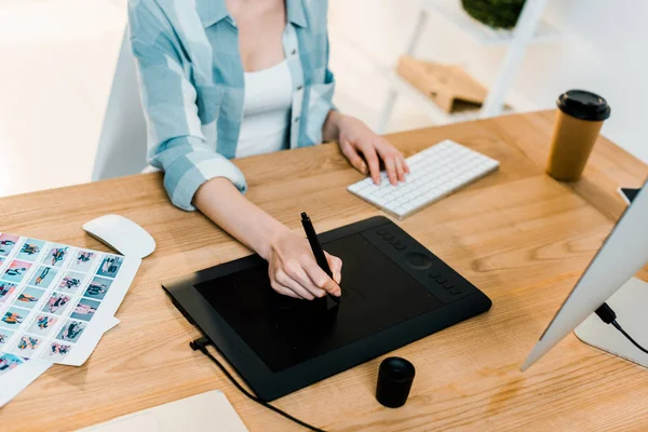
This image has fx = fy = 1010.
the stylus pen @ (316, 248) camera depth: 1.3m
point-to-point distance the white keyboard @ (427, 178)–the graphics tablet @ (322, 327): 0.4m
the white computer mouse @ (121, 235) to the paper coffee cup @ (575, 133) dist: 0.8m
